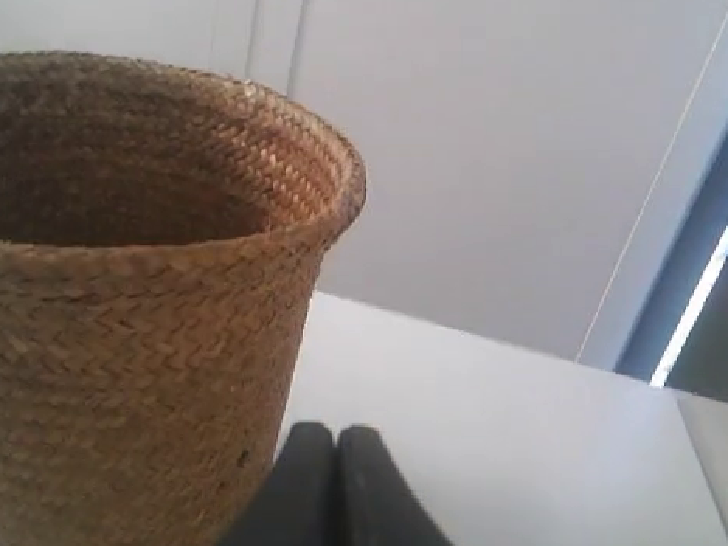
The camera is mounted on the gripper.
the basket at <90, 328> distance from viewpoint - 284 mm
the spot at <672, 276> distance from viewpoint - 1010 mm
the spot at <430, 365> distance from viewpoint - 690 mm
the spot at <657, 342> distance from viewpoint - 1052 mm
